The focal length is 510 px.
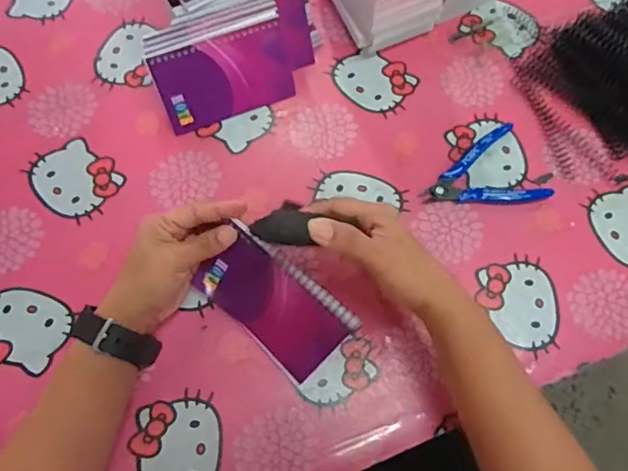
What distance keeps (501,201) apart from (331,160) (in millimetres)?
170

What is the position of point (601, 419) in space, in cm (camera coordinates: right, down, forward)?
(69.3, 44.3, 123.4)

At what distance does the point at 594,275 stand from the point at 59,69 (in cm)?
57.5

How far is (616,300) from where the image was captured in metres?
0.470

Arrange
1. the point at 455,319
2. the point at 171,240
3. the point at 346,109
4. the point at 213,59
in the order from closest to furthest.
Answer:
the point at 455,319 → the point at 171,240 → the point at 213,59 → the point at 346,109

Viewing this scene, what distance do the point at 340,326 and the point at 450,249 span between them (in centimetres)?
14.9

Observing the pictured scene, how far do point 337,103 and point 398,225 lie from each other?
0.681 ft

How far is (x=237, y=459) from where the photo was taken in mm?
415

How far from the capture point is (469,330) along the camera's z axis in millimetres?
342

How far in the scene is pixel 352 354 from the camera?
445 mm

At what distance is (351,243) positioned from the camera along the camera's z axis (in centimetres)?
34.0

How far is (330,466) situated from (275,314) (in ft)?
0.430

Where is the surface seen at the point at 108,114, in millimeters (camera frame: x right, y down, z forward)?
(-211, -124, 524)

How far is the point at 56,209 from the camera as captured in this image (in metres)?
0.483

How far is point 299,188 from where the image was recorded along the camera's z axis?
0.500m

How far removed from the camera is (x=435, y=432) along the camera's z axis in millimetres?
428

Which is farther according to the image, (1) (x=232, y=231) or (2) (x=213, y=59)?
(2) (x=213, y=59)

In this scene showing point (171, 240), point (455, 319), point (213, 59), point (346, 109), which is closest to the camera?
point (455, 319)

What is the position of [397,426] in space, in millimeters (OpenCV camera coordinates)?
(70, 159, 426)

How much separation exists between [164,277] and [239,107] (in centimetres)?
20.8

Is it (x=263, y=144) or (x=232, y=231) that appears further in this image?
(x=263, y=144)

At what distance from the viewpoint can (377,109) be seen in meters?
0.534

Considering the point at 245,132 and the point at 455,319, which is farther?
the point at 245,132
